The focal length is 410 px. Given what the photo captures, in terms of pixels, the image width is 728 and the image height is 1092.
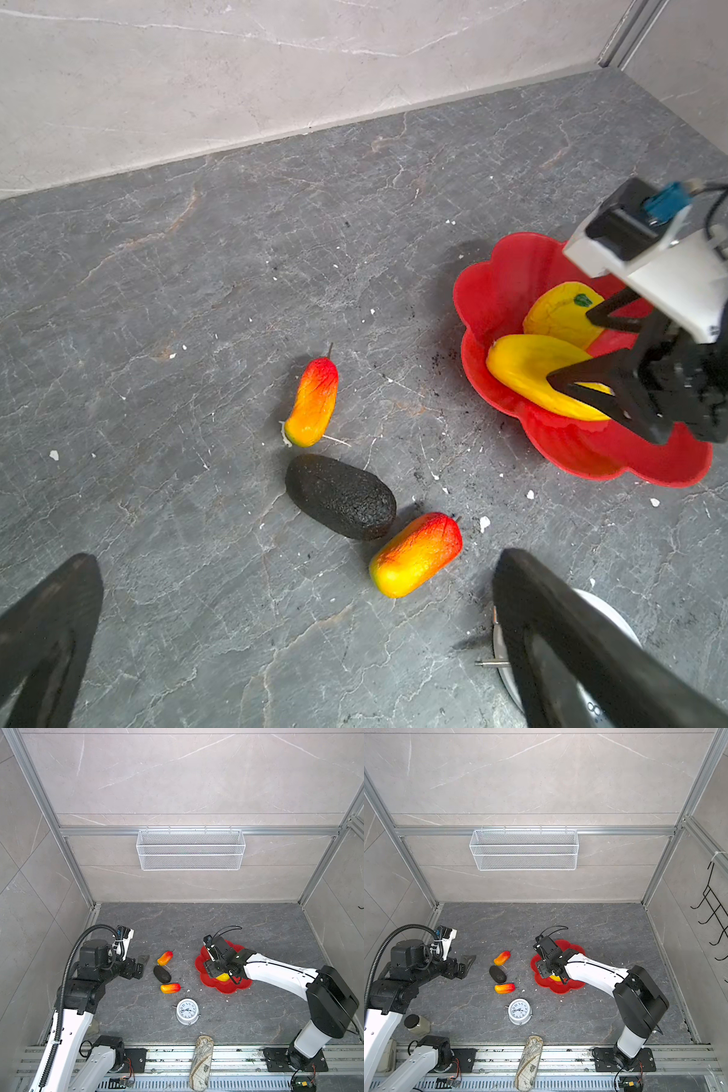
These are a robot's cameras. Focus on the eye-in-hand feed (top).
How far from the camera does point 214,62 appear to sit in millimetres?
459

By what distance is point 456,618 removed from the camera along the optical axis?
1.119ft

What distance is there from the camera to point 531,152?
63.8 cm

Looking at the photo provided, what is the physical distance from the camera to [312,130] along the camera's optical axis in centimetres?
58.6

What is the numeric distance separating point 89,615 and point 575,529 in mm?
396

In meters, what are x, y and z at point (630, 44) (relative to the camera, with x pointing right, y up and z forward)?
(0.435, 0.499, 0.742)

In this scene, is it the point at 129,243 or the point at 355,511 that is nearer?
the point at 355,511

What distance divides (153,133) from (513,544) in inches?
23.15

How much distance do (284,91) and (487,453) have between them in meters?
0.492

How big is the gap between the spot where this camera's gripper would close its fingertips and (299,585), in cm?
26.3

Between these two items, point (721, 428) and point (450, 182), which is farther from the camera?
point (450, 182)

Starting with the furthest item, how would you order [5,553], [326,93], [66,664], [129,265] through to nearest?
1. [326,93]
2. [129,265]
3. [5,553]
4. [66,664]

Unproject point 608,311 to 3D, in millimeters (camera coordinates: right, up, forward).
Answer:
(189, 40, 359)

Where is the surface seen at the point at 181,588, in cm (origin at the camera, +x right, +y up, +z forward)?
(-14.6, -16.5, 30.8)

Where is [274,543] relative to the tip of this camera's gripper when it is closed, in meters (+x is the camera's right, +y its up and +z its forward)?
(-0.061, -0.091, 0.242)

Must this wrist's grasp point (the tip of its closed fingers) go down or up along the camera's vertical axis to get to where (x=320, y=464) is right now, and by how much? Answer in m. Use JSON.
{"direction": "down", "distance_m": 0.030}

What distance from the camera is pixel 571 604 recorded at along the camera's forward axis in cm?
8.2

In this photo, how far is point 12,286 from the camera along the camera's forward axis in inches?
15.35

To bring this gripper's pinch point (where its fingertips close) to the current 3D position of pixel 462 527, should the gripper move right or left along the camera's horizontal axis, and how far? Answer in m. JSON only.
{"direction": "right", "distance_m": 0.097}

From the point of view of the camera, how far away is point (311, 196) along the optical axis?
52.4 centimetres

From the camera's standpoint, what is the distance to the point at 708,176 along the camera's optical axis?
0.672 meters

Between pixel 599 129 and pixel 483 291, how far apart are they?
418mm

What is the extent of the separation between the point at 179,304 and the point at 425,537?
32.0cm

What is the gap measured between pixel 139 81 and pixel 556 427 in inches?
22.38

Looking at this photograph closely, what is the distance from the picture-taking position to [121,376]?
37.0cm

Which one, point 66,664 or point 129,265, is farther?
point 129,265

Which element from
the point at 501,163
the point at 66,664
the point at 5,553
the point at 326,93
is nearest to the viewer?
the point at 66,664
